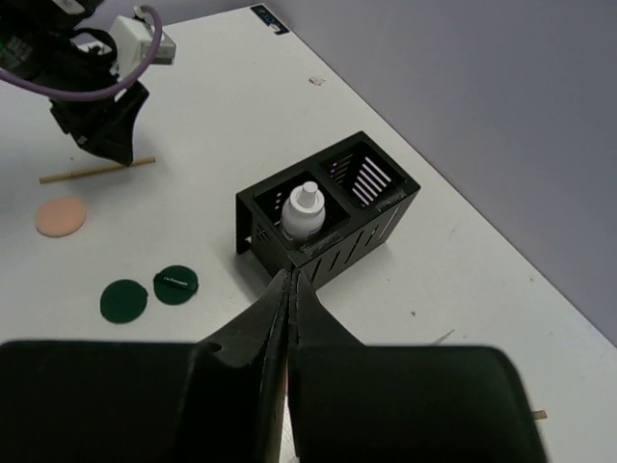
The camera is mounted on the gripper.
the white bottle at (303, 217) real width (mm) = 43
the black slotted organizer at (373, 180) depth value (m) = 0.494
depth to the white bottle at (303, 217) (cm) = 37.2
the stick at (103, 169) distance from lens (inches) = 21.3
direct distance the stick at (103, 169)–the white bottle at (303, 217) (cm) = 34.5
